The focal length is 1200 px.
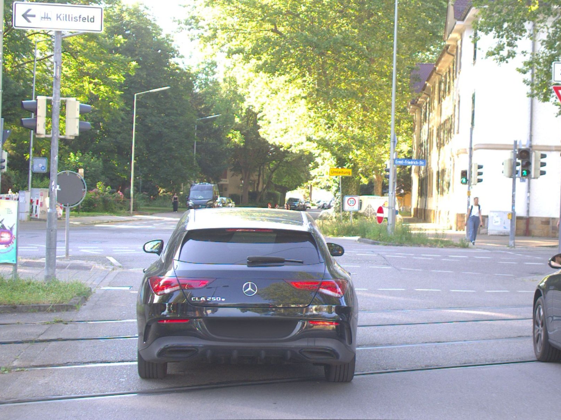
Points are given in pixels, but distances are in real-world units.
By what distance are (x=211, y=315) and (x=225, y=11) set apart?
181ft

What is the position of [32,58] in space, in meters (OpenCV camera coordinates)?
(-11.57, -7.03, 56.08)

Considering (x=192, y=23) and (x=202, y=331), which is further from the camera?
(x=192, y=23)

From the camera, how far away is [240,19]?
61775 mm

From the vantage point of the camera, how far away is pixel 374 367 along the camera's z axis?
36.0ft

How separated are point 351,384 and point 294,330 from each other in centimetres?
109

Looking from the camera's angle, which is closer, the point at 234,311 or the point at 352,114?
the point at 234,311

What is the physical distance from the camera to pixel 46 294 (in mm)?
15270

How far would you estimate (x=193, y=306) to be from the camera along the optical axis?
28.9 feet

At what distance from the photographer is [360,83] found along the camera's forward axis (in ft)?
181

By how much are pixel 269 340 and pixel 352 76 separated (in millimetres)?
47671

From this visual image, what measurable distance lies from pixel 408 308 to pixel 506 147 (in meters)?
35.2

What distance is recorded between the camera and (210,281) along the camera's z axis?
8763 millimetres

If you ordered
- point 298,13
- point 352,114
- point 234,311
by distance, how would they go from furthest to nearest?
point 298,13 > point 352,114 > point 234,311

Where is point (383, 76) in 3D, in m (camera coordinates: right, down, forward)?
(4.82, -6.22, 56.31)

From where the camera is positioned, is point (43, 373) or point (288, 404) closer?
point (288, 404)

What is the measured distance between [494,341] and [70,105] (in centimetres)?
4725

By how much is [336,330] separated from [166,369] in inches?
53.3

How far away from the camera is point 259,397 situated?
363 inches

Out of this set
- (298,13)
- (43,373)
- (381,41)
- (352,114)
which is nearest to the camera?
(43,373)

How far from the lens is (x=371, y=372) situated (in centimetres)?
1090

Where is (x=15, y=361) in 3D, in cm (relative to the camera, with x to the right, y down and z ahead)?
(-239, 136, 1086)

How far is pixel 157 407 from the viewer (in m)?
8.71
